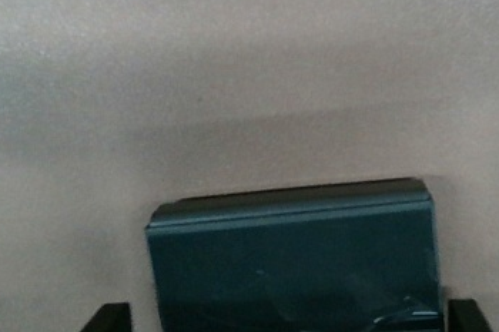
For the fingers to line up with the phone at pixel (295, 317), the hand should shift 0.3 cm right.
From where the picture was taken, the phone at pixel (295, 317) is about 13.6 cm away.
